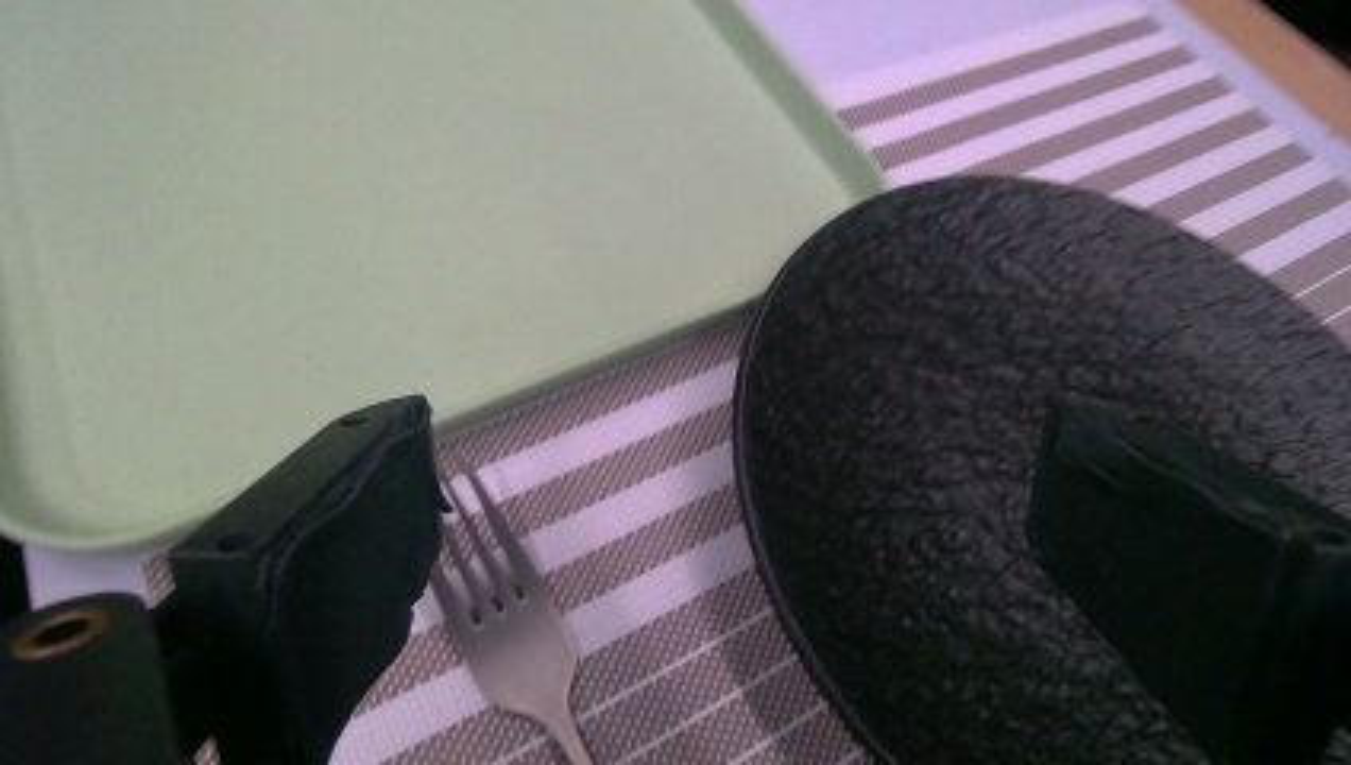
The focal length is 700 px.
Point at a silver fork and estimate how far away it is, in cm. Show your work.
Position in the image: (505, 619)
Edges: (459, 649), (552, 600)
Span in the image = √((552 - 459)² + (649 - 600)²) = 105 px
Actual span ≈ 2.4 cm
Depth = focal length × actual span / span in the image = 700 × 2.4 / 105 = 16.0 cm
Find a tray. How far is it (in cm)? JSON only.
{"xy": [355, 202], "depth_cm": 22.2}
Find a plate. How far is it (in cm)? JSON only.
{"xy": [982, 294], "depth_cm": 22.5}
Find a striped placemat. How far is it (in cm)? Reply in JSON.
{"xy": [1081, 103], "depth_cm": 30.0}
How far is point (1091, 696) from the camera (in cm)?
16.9
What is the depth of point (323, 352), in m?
0.196
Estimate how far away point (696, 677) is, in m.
0.169
